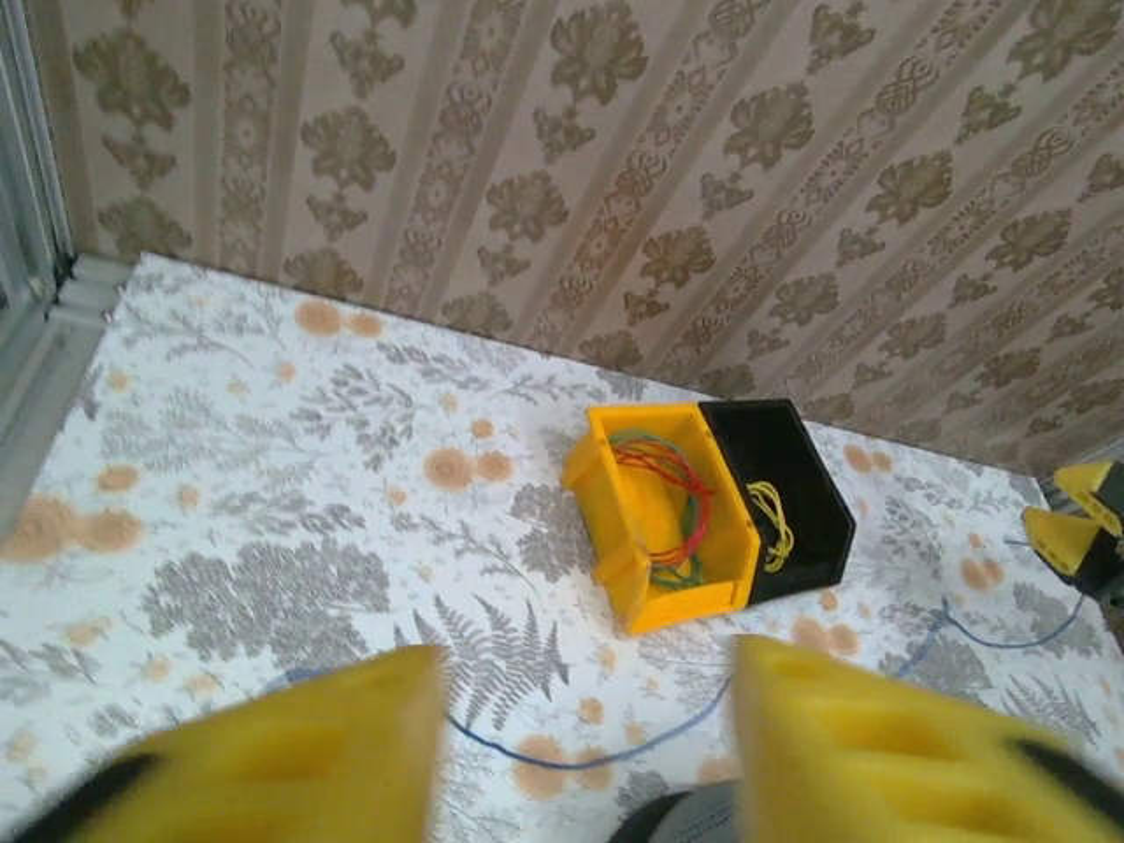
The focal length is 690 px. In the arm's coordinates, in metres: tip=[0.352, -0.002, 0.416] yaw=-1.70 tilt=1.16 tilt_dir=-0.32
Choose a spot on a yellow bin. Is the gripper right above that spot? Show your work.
Yellow bin: at (629, 510)
Where the gripper would land: below the picture
Gap right in the picture ~ 0.185 m
Gap up in the picture ~ 0.243 m
Picture right, in the arm's axes = (cos(yaw), sin(yaw)) = (cos(-1.70), sin(-1.70)) = (-0.129, -0.992)
Picture up, in the arm's axes = (-sin(yaw), cos(yaw)) = (0.992, -0.129)
Move = gap right * picture right + gap up * picture up = 0.185 * (-0.129, -0.992) + 0.243 * (0.992, -0.129) = (0.217, -0.215) m
Target = tip + move = (0.352, -0.002) + (0.217, -0.215) = (0.569, -0.217) m
Length of the move = sqrt(0.217**2 + (-0.215)**2) = 0.305 m
Lined up (within 0.02 m)? 0.305 >= 0.02, so no
